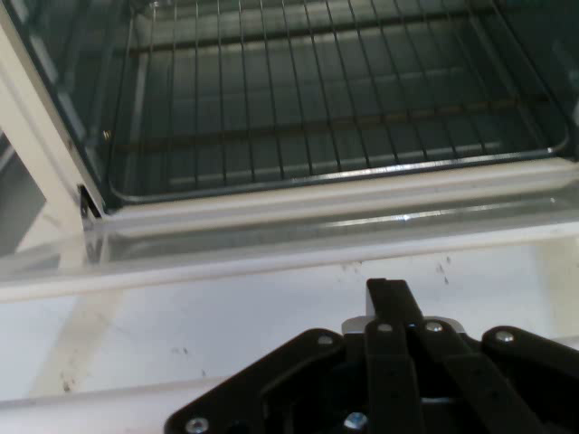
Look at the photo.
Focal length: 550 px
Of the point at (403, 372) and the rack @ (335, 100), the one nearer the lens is the point at (403, 372).
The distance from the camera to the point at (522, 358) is 12.8 cm.
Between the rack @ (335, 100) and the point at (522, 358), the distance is 38.3 cm.
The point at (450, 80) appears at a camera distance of 49.0 cm.
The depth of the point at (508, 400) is 10.3 cm.
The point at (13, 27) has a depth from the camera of 30.1 cm.
